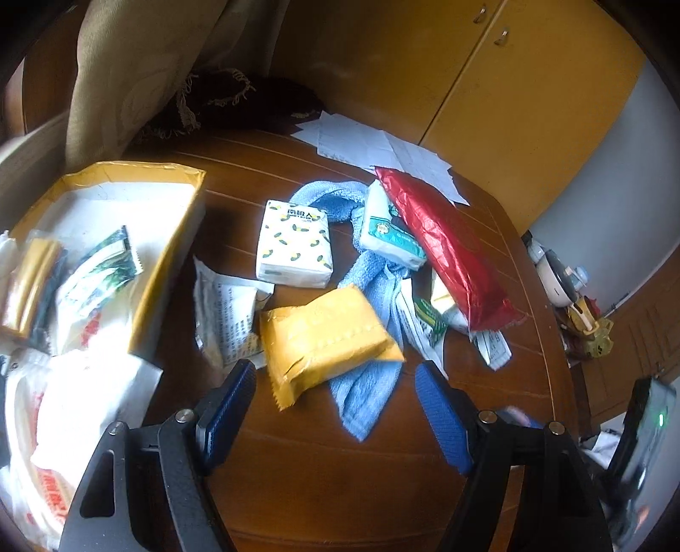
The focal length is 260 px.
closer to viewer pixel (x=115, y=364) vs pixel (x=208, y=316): pixel (x=115, y=364)
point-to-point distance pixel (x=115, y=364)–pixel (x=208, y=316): 0.064 metres
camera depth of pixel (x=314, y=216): 0.216 metres
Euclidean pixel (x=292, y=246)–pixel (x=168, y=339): 0.110 metres
